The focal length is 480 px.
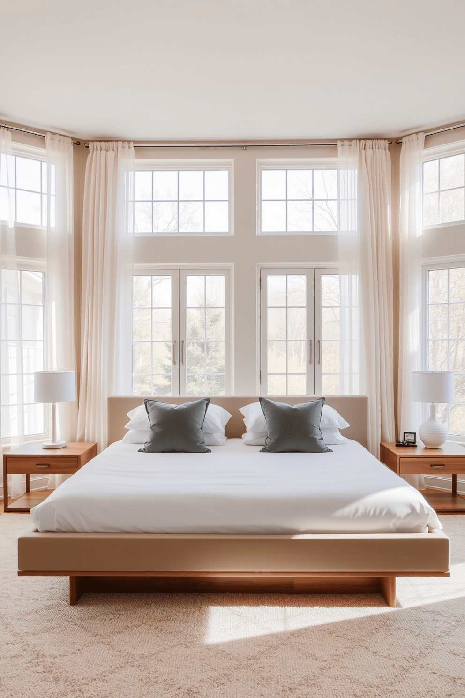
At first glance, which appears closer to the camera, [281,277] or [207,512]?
[207,512]

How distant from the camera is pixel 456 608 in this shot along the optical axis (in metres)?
2.47

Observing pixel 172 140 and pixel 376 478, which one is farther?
pixel 172 140

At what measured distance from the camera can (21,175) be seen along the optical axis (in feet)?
14.8

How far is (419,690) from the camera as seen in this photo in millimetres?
1866

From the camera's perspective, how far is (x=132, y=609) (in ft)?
8.00

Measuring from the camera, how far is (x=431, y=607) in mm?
2480

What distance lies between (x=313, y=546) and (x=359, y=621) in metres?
0.41

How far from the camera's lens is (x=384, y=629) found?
2.26 meters

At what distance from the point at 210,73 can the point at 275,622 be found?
3.50 meters

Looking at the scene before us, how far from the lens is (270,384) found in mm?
4676

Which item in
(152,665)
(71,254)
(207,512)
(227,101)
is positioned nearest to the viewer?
(152,665)

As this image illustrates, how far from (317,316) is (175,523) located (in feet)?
9.11

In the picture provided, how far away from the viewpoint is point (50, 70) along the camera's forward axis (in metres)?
3.41

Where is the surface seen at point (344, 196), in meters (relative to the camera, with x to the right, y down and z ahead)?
(1.06, -1.44, 4.54)

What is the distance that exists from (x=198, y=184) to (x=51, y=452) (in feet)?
9.43

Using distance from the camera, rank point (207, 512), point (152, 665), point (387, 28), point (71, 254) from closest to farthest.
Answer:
1. point (152, 665)
2. point (207, 512)
3. point (387, 28)
4. point (71, 254)

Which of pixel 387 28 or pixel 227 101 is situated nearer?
pixel 387 28

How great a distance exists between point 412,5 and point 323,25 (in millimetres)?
508

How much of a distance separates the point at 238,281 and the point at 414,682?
11.3 feet

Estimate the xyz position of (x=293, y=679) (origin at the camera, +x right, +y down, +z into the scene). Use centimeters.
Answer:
(25, 133, 193)

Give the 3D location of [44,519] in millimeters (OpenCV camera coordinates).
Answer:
(-957, 871, 2449)

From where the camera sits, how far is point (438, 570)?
2352 millimetres
